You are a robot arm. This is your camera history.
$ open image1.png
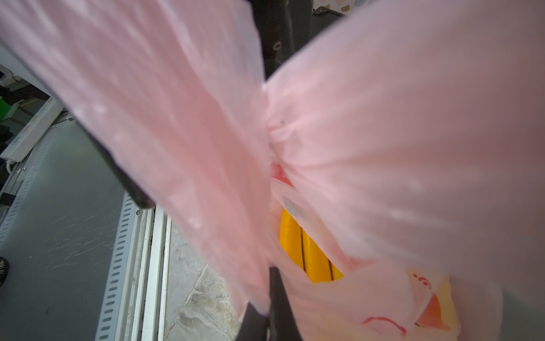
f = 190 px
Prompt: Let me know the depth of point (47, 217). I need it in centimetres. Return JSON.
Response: {"value_cm": 46.9}

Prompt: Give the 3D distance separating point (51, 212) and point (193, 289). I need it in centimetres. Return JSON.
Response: {"value_cm": 45.5}

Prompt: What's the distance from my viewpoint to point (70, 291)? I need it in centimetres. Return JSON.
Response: {"value_cm": 36.8}

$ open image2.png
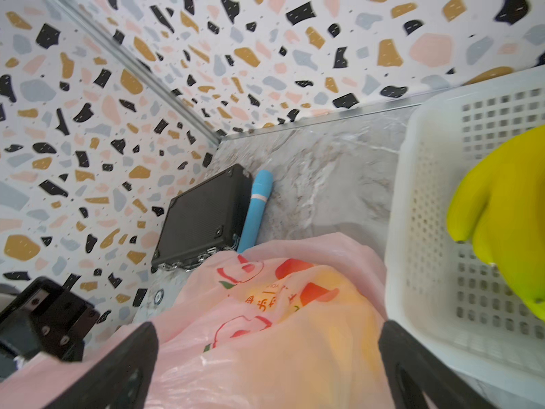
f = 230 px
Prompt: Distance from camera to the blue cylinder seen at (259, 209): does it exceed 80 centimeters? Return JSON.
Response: {"value": false}

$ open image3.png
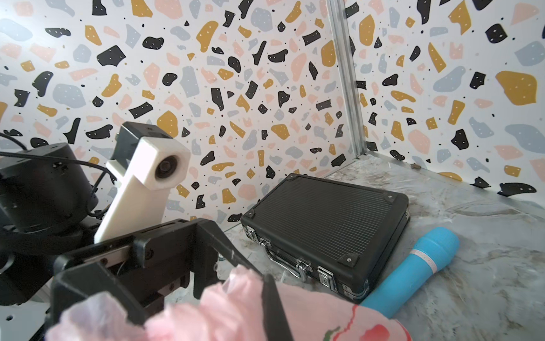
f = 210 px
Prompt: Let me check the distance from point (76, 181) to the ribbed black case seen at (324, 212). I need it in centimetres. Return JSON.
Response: {"value_cm": 38.6}

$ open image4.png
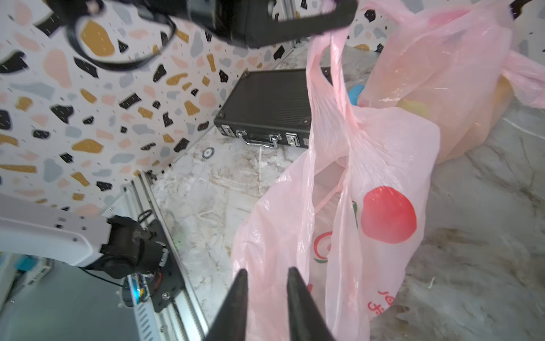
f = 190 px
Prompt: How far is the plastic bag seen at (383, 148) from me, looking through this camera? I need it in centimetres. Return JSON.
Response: {"value_cm": 18.0}

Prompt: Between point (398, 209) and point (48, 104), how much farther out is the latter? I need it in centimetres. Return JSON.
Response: {"value_cm": 26.4}

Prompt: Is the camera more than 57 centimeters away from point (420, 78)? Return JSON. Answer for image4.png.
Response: {"value": false}

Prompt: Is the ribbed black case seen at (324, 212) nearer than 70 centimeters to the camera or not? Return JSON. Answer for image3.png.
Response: {"value": true}

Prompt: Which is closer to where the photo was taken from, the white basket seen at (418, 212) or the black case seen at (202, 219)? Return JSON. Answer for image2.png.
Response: {"value": "white basket"}

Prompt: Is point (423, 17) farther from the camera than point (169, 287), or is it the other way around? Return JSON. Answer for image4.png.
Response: {"value": "point (169, 287)"}

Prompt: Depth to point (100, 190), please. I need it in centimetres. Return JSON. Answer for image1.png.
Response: {"value_cm": 46.9}

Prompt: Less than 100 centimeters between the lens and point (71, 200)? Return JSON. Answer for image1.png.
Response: {"value": true}

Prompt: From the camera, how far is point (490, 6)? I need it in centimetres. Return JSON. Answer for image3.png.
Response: {"value_cm": 34.6}

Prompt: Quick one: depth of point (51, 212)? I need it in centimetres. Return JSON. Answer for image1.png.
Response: {"value_cm": 47.6}

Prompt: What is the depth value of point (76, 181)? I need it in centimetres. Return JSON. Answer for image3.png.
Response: {"value_cm": 17.5}

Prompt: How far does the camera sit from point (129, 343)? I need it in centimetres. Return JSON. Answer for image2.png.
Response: {"value_cm": 7.9}

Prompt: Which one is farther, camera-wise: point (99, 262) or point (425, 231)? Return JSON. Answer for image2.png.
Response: {"value": "point (99, 262)"}

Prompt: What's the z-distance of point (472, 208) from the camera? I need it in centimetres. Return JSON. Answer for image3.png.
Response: {"value_cm": 41.7}

